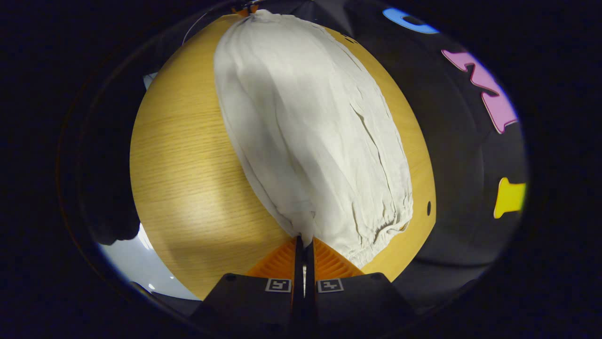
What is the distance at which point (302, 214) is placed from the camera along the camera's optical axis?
0.424 feet

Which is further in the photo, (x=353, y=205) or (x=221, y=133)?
(x=353, y=205)

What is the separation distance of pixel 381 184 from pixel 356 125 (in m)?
0.098

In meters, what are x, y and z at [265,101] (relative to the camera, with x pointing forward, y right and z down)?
(0.125, -0.035, -0.077)

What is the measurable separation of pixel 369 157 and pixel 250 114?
6.05 inches

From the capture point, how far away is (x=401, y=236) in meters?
0.231

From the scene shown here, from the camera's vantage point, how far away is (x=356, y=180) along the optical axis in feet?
0.547

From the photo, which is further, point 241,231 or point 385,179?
point 385,179

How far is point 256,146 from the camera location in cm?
12.1

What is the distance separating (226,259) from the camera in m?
0.095

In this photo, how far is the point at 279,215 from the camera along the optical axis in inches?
4.90

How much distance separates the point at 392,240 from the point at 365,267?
0.280ft

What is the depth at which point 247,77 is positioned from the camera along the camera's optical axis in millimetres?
118

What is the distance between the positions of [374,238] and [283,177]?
0.521 ft

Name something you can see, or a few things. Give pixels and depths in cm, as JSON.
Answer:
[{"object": "trousers", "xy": [310, 136], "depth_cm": 13.9}, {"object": "gathered elastic waist", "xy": [383, 226], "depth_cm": 18.7}, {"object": "tabletop", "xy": [188, 164], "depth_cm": 9.4}]

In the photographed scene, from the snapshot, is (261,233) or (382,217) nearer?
(261,233)

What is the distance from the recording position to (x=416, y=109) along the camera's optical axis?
39.9 centimetres

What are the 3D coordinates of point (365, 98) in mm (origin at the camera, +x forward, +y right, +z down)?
(219, 113, -151)
